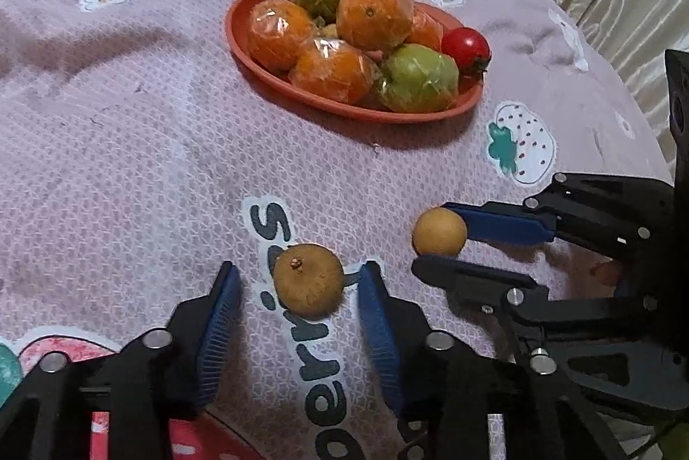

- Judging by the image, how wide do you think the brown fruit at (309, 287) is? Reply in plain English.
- In reality, the brown fruit at (309, 287) is 3cm wide.
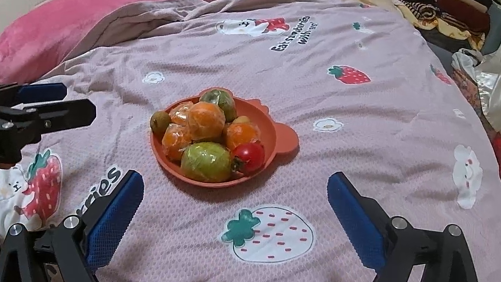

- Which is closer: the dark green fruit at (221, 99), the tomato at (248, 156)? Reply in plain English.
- Comparing the dark green fruit at (221, 99) and the tomato at (248, 156), the smaller distance from the camera belongs to the tomato.
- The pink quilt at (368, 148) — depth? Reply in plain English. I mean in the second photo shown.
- In camera coordinates, the pink quilt at (368, 148) has a depth of 22cm.
